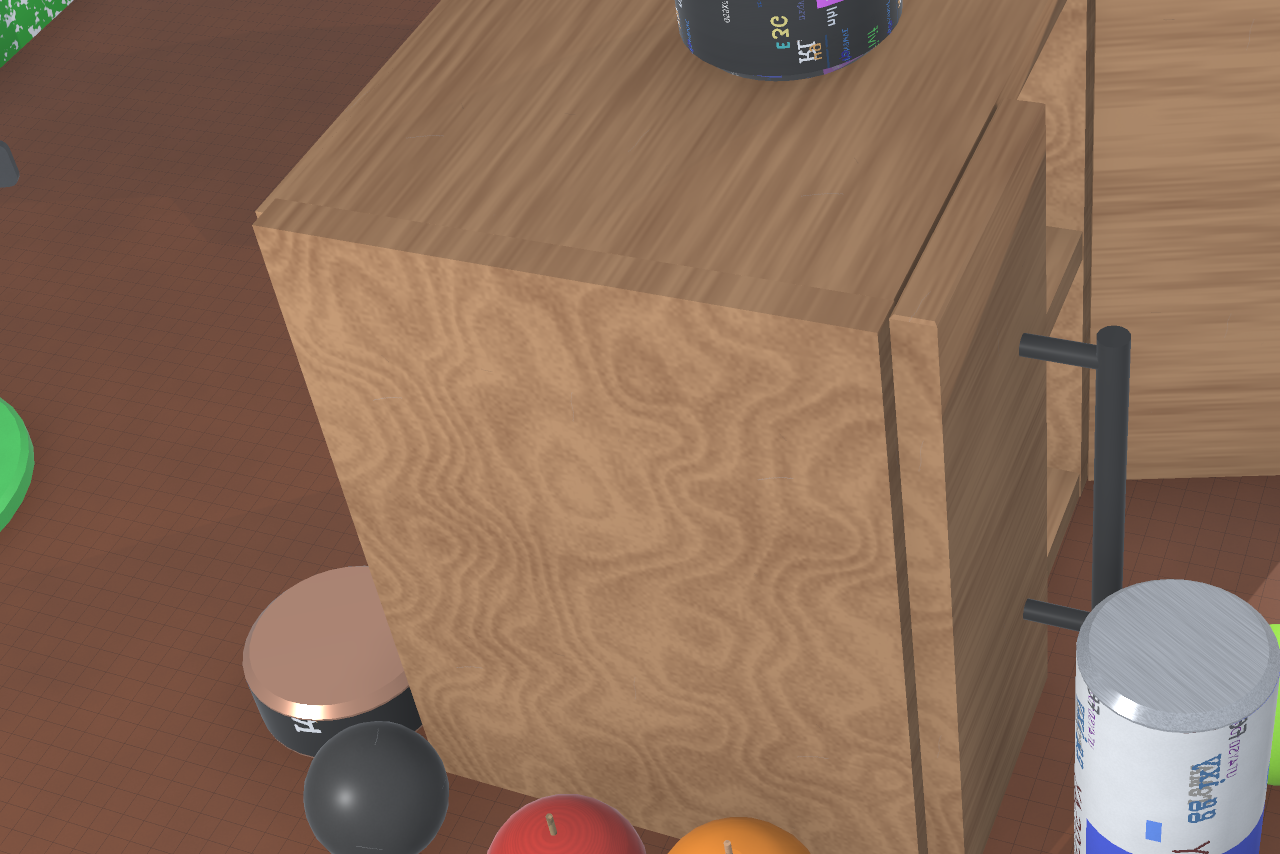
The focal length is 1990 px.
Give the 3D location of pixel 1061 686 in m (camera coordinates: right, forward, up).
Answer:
(0.171, 0.809, -0.105)

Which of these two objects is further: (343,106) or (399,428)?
(343,106)

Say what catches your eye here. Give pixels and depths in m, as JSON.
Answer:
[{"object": "can", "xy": [1173, 721], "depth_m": 0.642}]

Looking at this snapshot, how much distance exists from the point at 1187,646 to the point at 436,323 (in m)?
0.269

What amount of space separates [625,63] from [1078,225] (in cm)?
21.4

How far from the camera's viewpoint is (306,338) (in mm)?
661

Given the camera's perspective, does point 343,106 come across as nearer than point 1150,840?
No

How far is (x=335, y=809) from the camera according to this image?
2.481ft

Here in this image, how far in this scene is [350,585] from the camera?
858mm

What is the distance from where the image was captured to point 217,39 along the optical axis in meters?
1.284

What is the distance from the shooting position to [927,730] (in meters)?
0.680

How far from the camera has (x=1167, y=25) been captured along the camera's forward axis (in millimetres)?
725

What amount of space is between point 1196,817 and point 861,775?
0.114 metres

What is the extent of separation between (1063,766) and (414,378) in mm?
310

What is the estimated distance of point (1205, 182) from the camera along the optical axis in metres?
0.771

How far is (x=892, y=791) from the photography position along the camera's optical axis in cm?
69.9

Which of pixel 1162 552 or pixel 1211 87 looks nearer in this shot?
pixel 1211 87

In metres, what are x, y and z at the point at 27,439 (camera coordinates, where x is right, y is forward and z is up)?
(-0.307, 0.998, -0.006)
